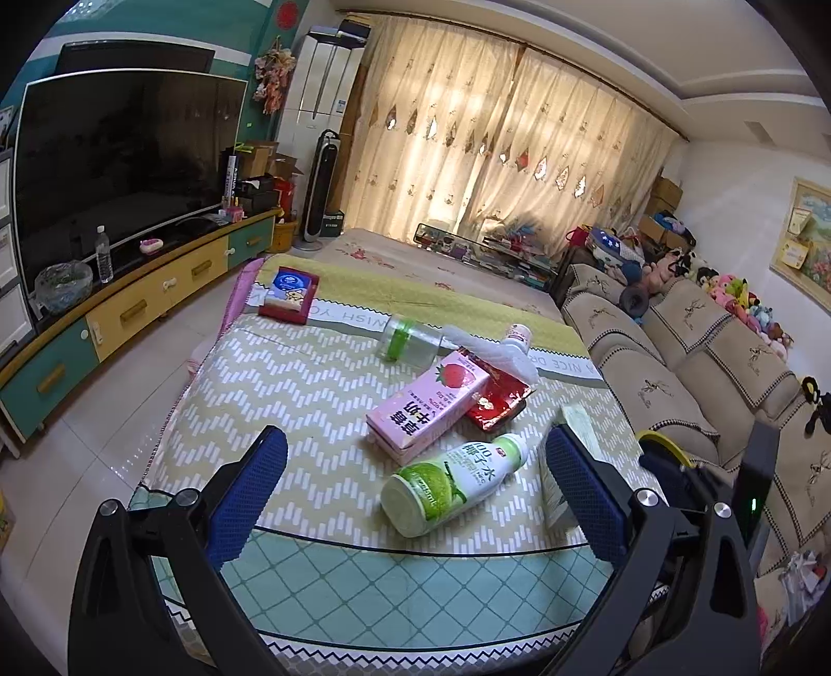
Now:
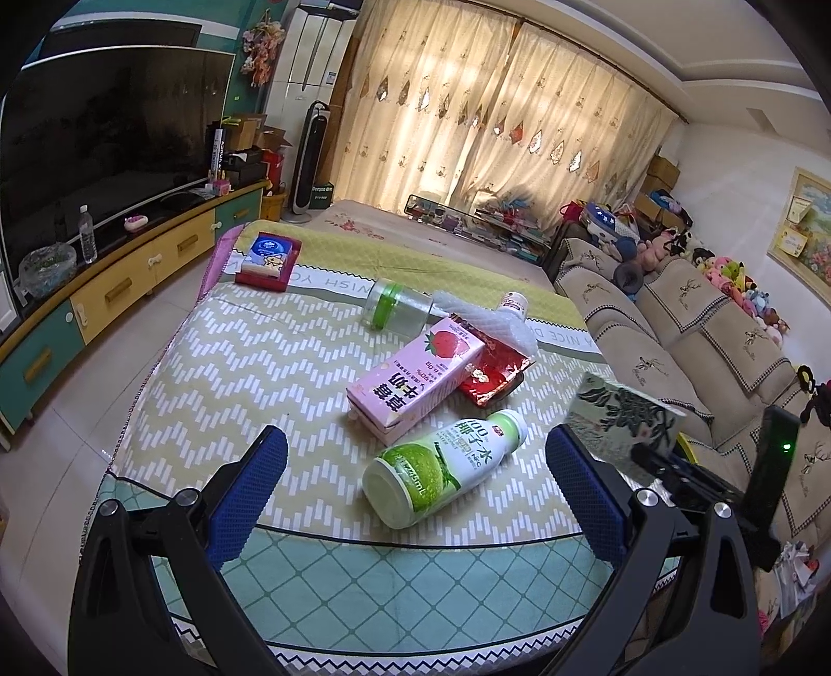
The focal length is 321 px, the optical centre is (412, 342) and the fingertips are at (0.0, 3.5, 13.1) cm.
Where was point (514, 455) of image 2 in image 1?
[516, 474]
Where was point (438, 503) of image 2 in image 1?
[447, 514]
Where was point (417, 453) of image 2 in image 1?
[429, 470]
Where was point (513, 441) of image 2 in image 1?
[515, 461]
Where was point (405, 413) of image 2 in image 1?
[419, 437]
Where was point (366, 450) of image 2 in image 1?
[383, 470]
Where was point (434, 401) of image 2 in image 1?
[444, 426]
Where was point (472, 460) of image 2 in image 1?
[477, 477]
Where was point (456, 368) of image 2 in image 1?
[463, 397]
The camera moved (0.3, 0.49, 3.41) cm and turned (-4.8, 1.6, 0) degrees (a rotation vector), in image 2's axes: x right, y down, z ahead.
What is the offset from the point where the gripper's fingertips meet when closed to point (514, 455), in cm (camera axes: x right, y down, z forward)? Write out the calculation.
Match in image 1: (516, 474)
Lens distortion: too large to triangulate
Depth ≈ 28.9 cm
Right of the camera ≈ 10.0 cm
Down from the camera ≈ 11.0 cm
From the fingertips = (right, down, depth) - fingertips = (10.0, 11.0, 28.9) - (0.0, 3.5, 13.1) = (10.0, 7.5, 15.8) cm
Between the fingers? no
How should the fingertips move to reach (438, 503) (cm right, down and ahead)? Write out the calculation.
Match in image 1: (447, 514)
Lens distortion: too large to triangulate
Depth ≈ 18.5 cm
Right of the camera ≈ 1.6 cm
Down from the camera ≈ 10.2 cm
From the fingertips = (right, down, depth) - fingertips = (1.6, 10.2, 18.5) - (0.0, 3.5, 13.1) = (1.6, 6.7, 5.4) cm
Between the fingers? no
